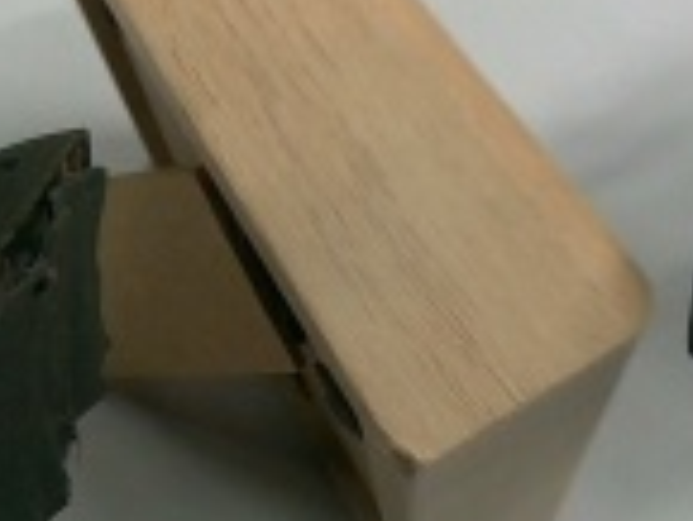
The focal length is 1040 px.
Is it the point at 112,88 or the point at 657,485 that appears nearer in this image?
the point at 657,485

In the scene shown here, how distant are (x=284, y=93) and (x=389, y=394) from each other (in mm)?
33

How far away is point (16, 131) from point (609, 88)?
0.552ft

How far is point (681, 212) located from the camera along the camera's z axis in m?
0.280

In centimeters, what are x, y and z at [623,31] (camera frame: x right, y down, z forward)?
(8.6, -7.2, 32.2)

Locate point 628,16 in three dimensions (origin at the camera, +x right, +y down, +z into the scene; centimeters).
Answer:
(8.9, -7.8, 32.8)

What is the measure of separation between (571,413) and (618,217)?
176 millimetres

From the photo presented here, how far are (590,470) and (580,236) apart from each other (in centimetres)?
13.7

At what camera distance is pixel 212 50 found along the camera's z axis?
0.107 metres

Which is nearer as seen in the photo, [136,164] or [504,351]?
[504,351]

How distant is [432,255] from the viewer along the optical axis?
0.319ft

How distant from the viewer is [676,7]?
0.338 m

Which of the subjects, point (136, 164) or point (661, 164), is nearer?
point (136, 164)

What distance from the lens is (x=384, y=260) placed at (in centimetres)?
9.7

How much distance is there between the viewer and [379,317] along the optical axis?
94 mm

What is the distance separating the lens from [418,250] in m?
0.098

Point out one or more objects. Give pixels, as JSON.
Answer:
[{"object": "brown cardboard strut", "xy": [179, 289]}]

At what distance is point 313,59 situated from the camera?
0.350 feet
